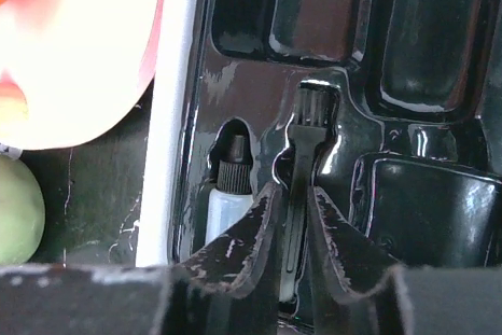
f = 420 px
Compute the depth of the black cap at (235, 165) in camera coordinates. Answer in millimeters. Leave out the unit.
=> 161
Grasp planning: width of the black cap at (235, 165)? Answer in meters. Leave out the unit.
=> 0.013
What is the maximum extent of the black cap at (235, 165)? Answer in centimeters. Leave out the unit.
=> 2.3
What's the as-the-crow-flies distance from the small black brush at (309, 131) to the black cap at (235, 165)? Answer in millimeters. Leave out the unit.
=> 32
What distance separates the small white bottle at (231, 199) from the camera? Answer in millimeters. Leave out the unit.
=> 163
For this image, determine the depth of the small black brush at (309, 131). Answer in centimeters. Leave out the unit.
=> 15.1
